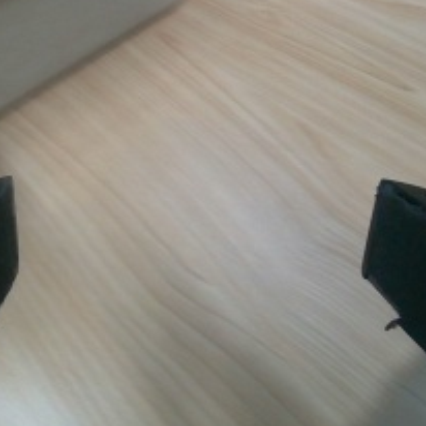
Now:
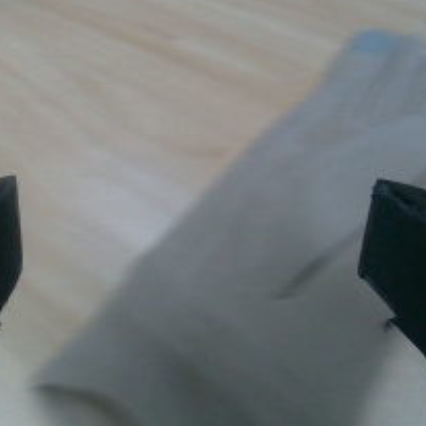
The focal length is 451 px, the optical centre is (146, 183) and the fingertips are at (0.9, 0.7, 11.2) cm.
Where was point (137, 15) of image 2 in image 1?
[362, 55]
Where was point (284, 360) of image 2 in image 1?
out of view
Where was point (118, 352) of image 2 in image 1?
out of view
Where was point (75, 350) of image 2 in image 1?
out of view
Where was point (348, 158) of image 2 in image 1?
out of view
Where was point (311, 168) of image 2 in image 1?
out of view
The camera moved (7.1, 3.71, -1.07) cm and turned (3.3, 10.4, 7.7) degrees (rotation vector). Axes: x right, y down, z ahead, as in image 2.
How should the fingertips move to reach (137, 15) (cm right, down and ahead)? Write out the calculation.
Same point in image 1: (362, 55)
Lens distortion: small
With the camera's turn undone = (362, 55) rotated by (-3.3, -10.4, -7.7) degrees = (251, 69)
Disparity in x = 251 - 137 = 114 px
Pixels from centre = 251 - 146 = 105 px
Depth = (focal length × move right - pixels from centre × move ahead) / disparity = (451 × 7.1 - 105 × (-1.07)) / 114 = (3202.1 - (-112.35)) / 114 = 3314.45 / 114 = 29.1 cm
Right of the camera = (x - centre x) × depth / focal length = (137 - 146) × 29.1 / 451 = -0.6 cm
Down from the camera = (y - centre y) × depth / focal length = (15 - 183) × 29.1 / 451 = -10.8 cm
Offset = (right, down, depth) - fingertips = (-0.6, -10.8, 29.1) - (0.9, 0.7, 11.2) = (-1.5, -11.5, 17.9) cm
Is that point where the fingertips would close? no
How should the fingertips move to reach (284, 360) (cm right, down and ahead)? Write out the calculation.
Same point in image 1: out of view, so can't triangulate
Depth by eye ≈ 14.7 cm
Right of the camera = (x - centre x) × depth / focal length = (284 - 146) × 14.7 / 451 = 4.5 cm
Down from the camera = (y - centre y) × depth / focal length = (360 - 183) × 14.7 / 451 = 5.8 cm
Offset = (right, down, depth) - fingertips = (4.5, 5.8, 14.7) - (0.9, 0.7, 11.2) = (3.6, 5.1, 3.5) cm
Is that point where the fingertips would close? no
